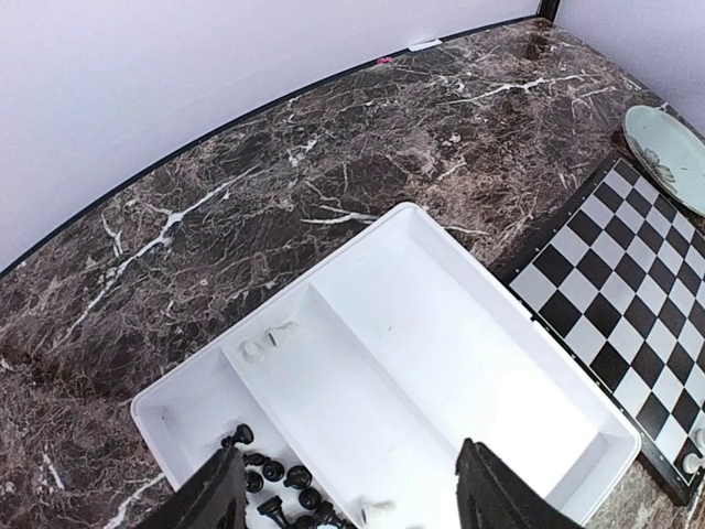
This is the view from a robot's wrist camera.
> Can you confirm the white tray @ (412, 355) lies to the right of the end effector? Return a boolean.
True
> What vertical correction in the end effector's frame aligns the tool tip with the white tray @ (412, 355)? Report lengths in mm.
Down 87 mm.
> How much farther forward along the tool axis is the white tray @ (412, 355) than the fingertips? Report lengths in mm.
Roughly 164 mm.
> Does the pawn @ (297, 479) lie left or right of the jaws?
Left.
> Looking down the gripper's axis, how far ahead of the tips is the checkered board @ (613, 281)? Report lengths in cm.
Roughly 19.2 cm.
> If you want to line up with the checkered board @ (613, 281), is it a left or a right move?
Right.
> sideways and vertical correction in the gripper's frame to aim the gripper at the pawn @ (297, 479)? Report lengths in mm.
Left 34 mm, then down 139 mm.
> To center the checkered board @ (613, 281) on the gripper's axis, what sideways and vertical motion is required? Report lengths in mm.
Right 241 mm, then down 41 mm.
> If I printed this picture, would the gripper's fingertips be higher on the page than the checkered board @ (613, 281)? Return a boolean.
False.
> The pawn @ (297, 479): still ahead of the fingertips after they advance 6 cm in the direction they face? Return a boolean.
True
